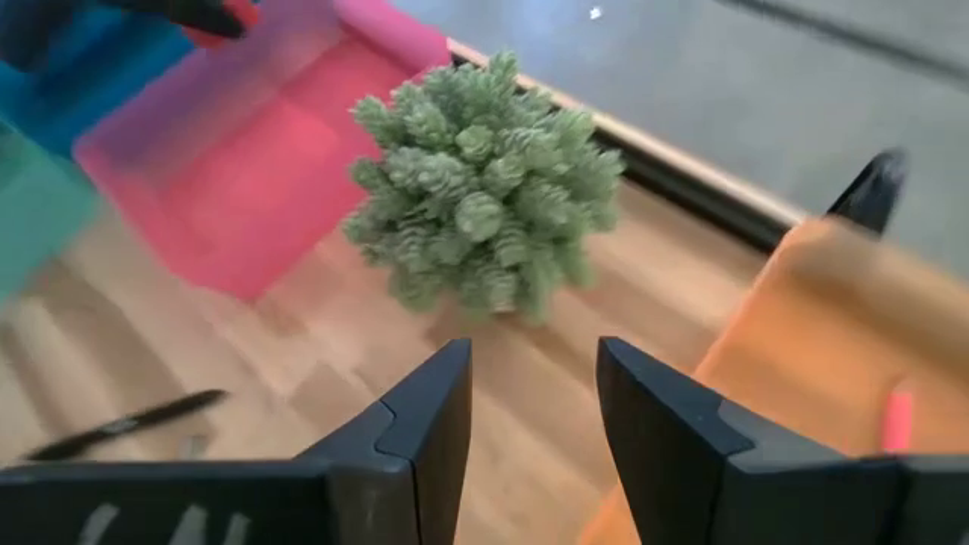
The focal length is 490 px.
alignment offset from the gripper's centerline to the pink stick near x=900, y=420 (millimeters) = right: 214 / down: 115
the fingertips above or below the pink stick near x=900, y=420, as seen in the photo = above
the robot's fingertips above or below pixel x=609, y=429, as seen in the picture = above
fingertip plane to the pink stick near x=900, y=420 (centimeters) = 12.8
